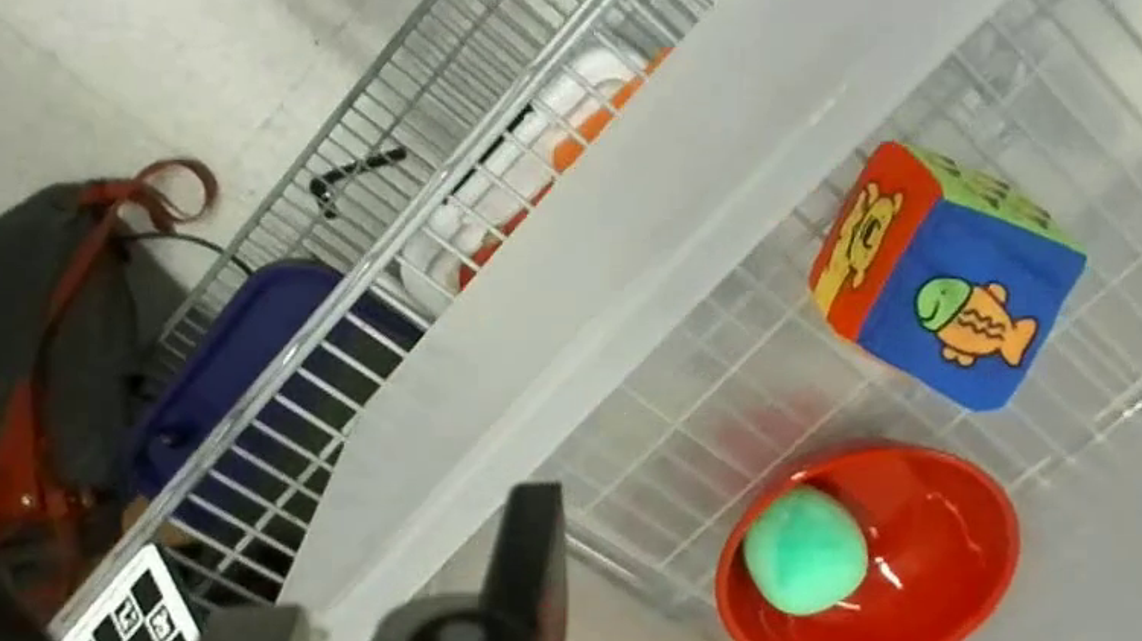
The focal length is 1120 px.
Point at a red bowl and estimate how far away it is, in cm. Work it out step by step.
Pixel: (940, 554)
Endpoints: (716, 600), (1017, 525)
Size in pixels = √((1017 - 716)² + (600 - 525)²) = 310 px
Physical size ≈ 17.0 cm
Depth = focal length · physical size / size in pixels = 1120 · 17.0 / 310 = 61.4 cm
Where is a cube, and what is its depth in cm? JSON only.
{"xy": [967, 288], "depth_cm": 46.4}
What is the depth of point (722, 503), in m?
0.62
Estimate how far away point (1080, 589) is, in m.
0.68
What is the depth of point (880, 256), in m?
0.48
